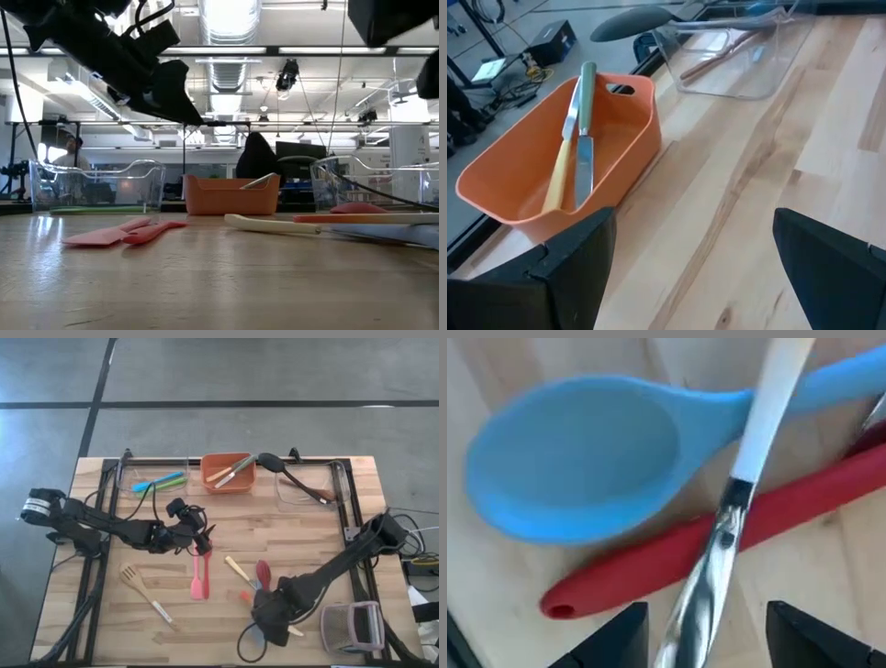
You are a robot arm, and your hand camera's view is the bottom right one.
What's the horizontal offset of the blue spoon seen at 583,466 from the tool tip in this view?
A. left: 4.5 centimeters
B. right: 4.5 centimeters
A
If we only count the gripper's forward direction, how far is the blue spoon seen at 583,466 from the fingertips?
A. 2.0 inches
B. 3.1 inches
A
